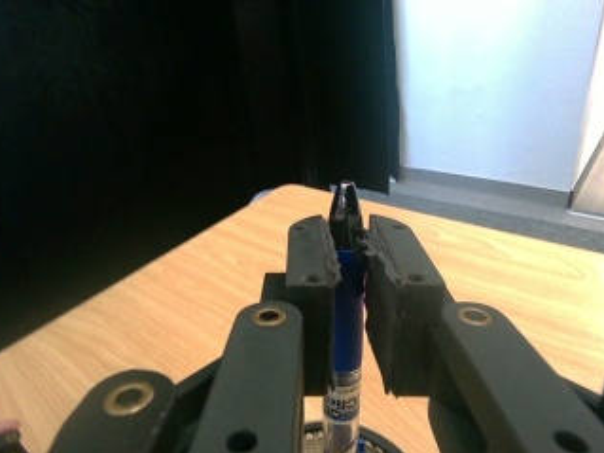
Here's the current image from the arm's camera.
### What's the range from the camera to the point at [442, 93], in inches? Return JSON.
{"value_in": 67.9}

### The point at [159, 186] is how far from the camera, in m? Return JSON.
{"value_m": 1.289}

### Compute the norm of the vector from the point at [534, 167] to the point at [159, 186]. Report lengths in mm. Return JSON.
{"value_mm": 1425}

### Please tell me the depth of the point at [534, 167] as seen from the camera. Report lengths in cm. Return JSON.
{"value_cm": 162.8}

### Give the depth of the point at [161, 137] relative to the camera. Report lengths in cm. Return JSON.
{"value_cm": 125.5}

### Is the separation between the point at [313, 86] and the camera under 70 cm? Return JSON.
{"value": false}

